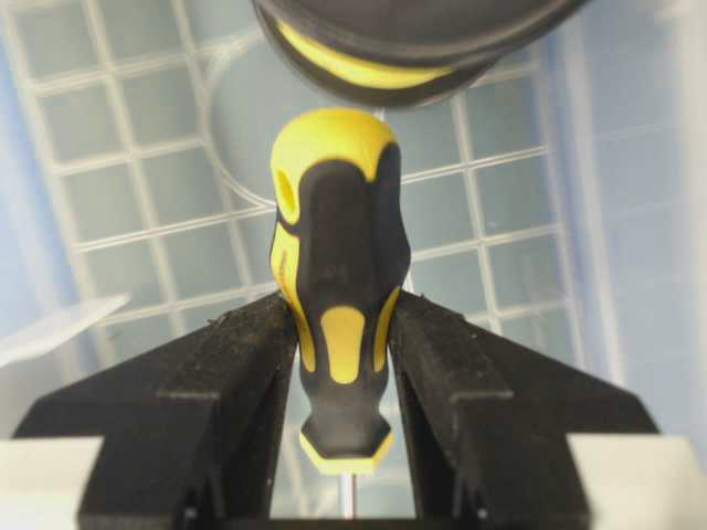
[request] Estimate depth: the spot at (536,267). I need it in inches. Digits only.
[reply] 9.2
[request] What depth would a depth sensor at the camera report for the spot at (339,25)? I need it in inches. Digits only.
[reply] 5.3
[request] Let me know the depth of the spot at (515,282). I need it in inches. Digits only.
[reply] 9.2
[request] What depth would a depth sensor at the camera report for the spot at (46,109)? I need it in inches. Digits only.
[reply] 8.7
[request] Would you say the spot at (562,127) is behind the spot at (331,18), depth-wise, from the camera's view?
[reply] yep
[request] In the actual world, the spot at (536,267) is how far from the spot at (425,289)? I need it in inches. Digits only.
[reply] 1.4
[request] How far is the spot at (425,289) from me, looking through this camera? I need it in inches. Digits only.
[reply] 9.3
